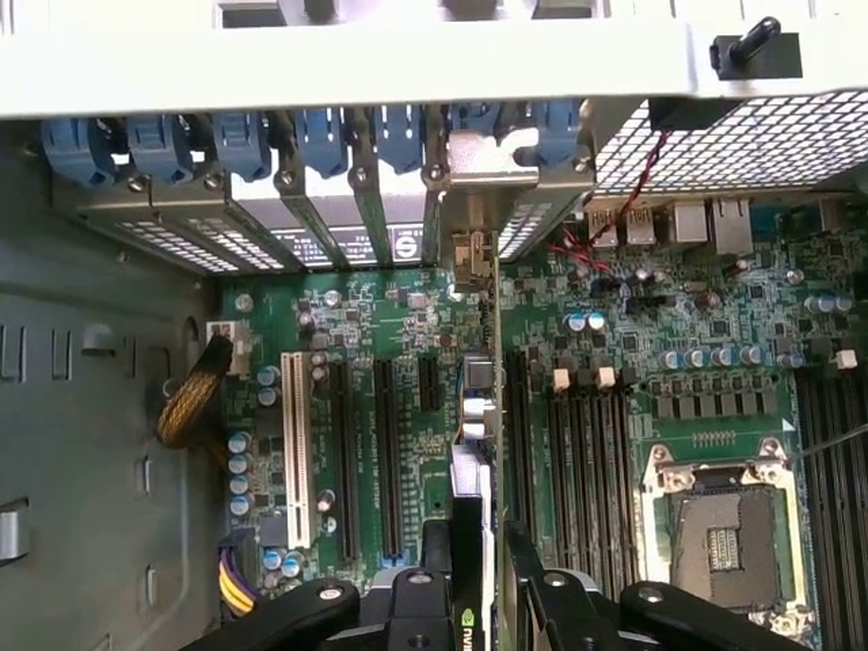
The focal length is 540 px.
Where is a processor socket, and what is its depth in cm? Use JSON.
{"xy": [726, 536], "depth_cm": 25.4}
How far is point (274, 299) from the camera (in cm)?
25.6
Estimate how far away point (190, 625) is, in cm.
21.7
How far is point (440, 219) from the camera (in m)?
0.173
